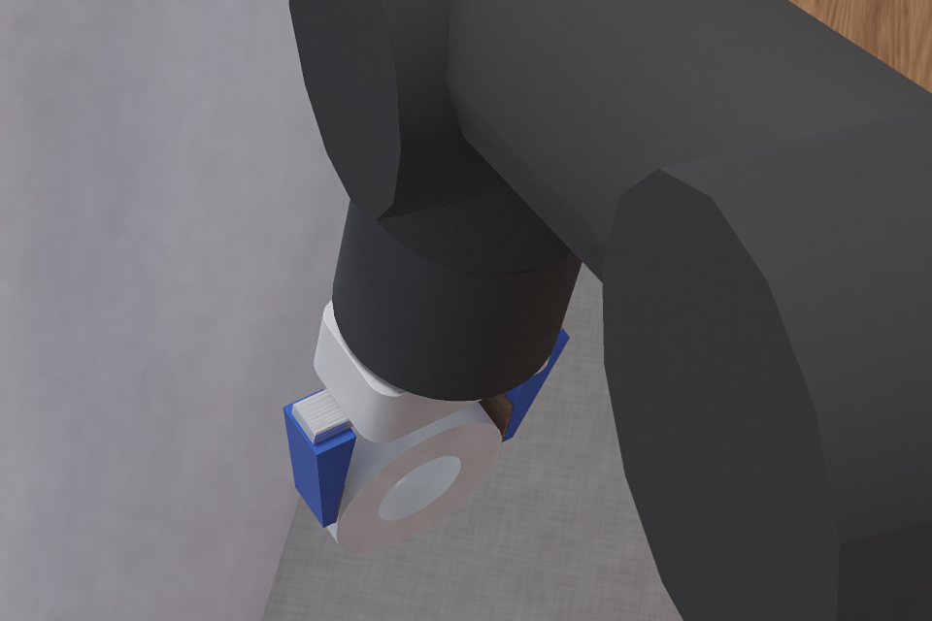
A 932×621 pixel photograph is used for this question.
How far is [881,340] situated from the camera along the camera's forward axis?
0.397 meters

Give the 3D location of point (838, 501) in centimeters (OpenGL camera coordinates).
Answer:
(5.6, -2.9, -39.2)

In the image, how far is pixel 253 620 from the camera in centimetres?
194.2

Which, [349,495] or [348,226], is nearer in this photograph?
[348,226]

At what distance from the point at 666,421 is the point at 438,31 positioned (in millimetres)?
189

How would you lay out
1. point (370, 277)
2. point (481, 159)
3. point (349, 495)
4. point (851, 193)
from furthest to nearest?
point (349, 495) → point (370, 277) → point (481, 159) → point (851, 193)

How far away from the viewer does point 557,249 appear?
708 millimetres

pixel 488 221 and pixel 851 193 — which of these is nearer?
pixel 851 193

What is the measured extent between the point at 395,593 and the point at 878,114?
5.097 feet

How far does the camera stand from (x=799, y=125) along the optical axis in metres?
0.475

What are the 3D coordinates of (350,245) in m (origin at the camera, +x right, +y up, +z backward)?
(-0.033, 0.019, -0.739)

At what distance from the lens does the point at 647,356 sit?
456 millimetres

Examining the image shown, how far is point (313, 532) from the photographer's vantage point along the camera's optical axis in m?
2.043

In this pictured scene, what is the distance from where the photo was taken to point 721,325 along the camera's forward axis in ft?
1.374

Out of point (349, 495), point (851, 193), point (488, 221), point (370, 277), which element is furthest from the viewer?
point (349, 495)

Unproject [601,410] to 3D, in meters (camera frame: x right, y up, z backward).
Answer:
(0.112, -0.083, -2.153)

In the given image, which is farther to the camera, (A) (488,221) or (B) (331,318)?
(B) (331,318)

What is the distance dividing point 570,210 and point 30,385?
2.421ft

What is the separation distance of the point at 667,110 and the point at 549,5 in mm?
74

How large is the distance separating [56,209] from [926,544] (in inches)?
34.98

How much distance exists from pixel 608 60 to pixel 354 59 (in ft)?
0.408

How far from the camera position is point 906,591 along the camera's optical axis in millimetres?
402

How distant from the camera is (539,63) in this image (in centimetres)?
56.4
